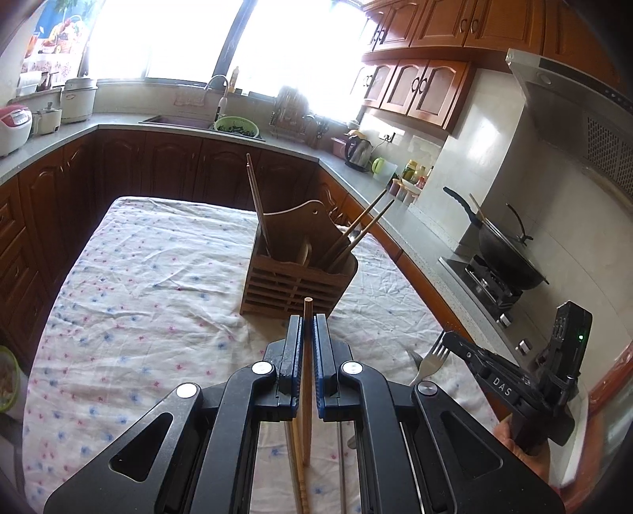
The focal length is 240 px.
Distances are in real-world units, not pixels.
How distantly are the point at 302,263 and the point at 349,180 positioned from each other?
96.7 centimetres

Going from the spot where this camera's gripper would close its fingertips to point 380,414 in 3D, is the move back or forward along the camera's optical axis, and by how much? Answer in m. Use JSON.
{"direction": "back", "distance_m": 0.078}

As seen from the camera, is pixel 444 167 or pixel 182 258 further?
pixel 444 167

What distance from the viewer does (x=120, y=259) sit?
0.348m

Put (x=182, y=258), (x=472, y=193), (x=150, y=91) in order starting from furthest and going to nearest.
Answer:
(x=150, y=91)
(x=472, y=193)
(x=182, y=258)

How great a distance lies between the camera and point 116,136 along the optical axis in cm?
95.4

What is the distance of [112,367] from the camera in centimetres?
21.0

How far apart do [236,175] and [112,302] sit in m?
1.225

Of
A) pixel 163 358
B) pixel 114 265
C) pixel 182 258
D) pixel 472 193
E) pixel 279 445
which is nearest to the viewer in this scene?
pixel 279 445

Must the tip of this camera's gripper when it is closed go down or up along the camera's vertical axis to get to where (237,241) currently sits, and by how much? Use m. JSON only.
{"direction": "up", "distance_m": 0.074}

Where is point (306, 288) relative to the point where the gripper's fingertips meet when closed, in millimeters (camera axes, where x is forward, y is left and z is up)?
(220, -2, -7)

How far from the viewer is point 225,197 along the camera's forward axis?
1.429 meters

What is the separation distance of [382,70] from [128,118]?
5.804 ft

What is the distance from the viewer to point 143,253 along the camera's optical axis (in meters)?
0.383

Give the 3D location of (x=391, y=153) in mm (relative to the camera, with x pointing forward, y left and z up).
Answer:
(1611, -640, 789)

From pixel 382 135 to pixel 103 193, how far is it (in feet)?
6.807

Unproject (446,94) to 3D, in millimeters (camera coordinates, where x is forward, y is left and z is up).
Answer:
(837, -693, 808)

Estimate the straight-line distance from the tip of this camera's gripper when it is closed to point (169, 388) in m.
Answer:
0.223

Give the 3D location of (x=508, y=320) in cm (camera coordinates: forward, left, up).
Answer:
(49.7, -57.7, -17.2)

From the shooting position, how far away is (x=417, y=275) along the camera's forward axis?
2.263 ft

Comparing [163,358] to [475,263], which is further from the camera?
[475,263]

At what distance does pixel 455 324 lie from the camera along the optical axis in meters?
0.534

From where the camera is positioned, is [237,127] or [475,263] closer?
[475,263]

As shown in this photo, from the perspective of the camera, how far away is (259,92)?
64.24 inches

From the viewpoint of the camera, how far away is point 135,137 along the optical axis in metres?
1.007

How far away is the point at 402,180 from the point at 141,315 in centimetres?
126.3

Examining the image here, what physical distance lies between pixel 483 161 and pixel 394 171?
2.210ft
